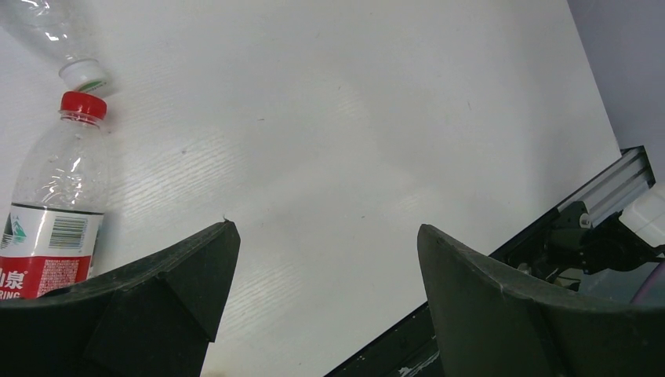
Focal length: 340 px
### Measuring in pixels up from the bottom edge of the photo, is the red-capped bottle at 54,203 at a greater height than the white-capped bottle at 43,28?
no

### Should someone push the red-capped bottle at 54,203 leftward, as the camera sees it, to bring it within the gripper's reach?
no

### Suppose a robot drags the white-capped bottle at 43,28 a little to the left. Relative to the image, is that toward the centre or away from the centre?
away from the centre

